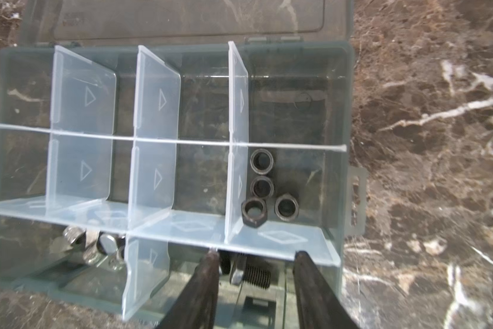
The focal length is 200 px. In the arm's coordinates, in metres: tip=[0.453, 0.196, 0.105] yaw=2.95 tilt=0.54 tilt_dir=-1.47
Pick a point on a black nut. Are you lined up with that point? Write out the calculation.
Black nut: at (254, 207)
Going straight down, the gripper lands at: (273, 216)
Error right in the image ≈ -0.015 m
Error up in the image ≈ 0.008 m
Image right, in the arm's axes = (cos(yaw), sin(yaw)) = (cos(2.95), sin(2.95)) = (-0.982, 0.190)
Image up, in the arm's axes = (-sin(yaw), cos(yaw)) = (-0.190, -0.982)
Move = error right × image right + error up × image up = -0.015 × (-0.982, 0.190) + 0.008 × (-0.190, -0.982) = (0.013, -0.011) m
New position = tip + move = (0.453, 0.196) + (0.013, -0.011) = (0.466, 0.185) m
Distance to move = √(0.013² + (-0.011)²) = 0.017 m
Lined up (within 0.02 m)? 0.017 < 0.02, so yes
